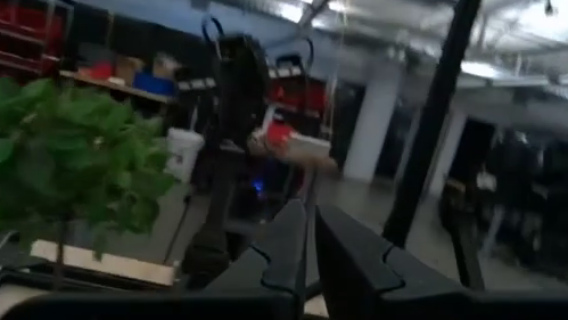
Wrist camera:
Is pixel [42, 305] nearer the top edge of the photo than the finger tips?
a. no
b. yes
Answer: a. no
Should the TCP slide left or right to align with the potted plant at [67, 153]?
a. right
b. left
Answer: b. left
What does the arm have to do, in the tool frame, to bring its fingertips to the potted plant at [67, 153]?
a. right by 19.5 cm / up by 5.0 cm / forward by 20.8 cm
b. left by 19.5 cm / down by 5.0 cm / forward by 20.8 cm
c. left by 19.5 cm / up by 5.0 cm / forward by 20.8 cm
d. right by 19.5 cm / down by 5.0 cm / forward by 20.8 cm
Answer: b. left by 19.5 cm / down by 5.0 cm / forward by 20.8 cm
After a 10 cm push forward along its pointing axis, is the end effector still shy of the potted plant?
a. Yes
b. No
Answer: a. Yes
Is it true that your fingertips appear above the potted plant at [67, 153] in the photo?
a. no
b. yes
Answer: a. no
